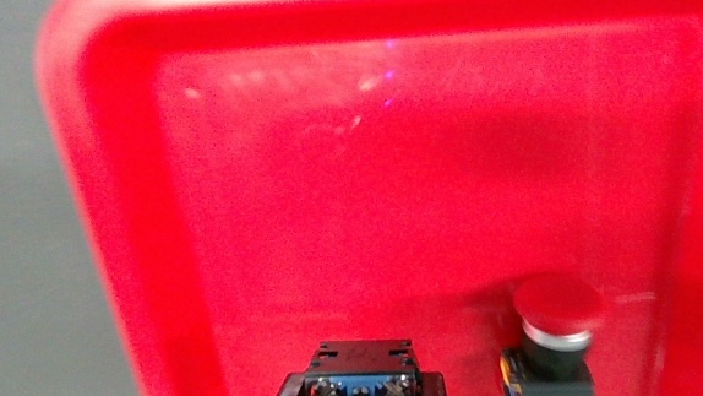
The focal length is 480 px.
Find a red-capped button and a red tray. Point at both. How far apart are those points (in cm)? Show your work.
Red-capped button: pixel (559, 303), depth ≈ 20.2 cm
Red tray: pixel (320, 148), depth ≈ 19.7 cm
Gap across the image ≈ 12.0 cm
Depth gap = 20.2 − 19.7 = 0.5 cm
Total distance = √(gap across the image² + depth gap²) = √(12.0² + 0.5²) = 12.0 cm
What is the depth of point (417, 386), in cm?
14.4
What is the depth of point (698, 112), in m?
0.187
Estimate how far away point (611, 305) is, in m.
0.222
